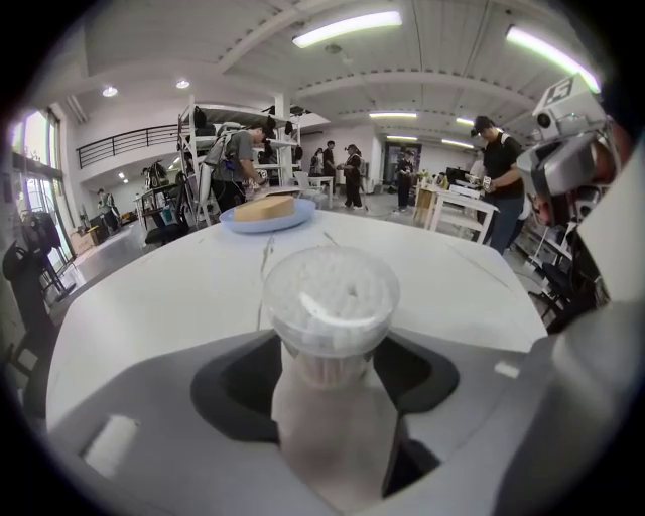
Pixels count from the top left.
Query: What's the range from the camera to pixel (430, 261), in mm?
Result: around 213 millimeters
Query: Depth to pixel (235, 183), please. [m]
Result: around 1.314 meters
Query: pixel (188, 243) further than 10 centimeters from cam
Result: yes
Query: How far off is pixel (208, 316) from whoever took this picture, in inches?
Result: around 5.0 inches
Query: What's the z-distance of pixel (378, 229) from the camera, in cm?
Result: around 32.9 centimeters
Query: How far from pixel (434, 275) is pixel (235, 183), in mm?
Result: around 1727 millimeters
